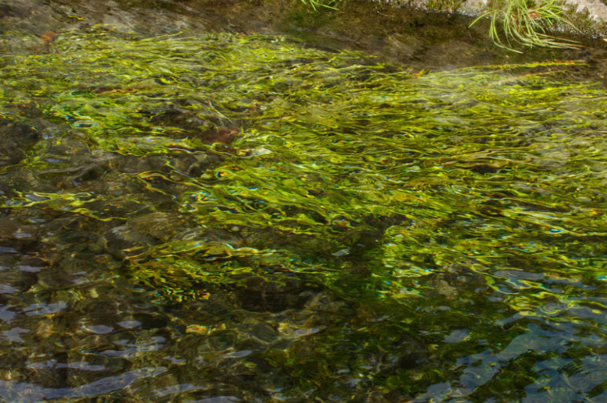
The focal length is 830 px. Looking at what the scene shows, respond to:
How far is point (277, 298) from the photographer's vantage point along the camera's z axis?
2.42 metres

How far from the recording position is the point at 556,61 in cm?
413

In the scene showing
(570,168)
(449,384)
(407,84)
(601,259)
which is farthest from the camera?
(407,84)

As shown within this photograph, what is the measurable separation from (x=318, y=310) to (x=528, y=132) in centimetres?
137

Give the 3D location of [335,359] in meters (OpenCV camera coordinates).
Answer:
(0.09, 0.42, 2.21)

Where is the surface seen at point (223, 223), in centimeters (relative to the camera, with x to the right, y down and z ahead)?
(-25, 7, 273)

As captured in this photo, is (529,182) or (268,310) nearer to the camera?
(268,310)

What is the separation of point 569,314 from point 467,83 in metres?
1.71

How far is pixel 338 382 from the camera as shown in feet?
7.03

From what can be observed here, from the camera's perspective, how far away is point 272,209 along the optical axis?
2793mm

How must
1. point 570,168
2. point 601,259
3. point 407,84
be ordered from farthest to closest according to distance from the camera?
1. point 407,84
2. point 570,168
3. point 601,259

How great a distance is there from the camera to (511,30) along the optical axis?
446 cm

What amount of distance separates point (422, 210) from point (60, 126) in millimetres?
1452

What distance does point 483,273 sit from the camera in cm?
247

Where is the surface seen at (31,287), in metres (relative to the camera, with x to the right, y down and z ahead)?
(-0.77, 0.25, 2.46)

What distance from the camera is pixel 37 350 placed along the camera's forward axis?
7.38ft

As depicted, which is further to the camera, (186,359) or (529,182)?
(529,182)

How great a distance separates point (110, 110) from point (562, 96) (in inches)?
75.9

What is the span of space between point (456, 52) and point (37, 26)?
2.07 meters

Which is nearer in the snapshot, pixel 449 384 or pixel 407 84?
pixel 449 384

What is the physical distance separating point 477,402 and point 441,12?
3.15 meters

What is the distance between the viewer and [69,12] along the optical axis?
449cm

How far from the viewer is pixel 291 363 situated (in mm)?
2194
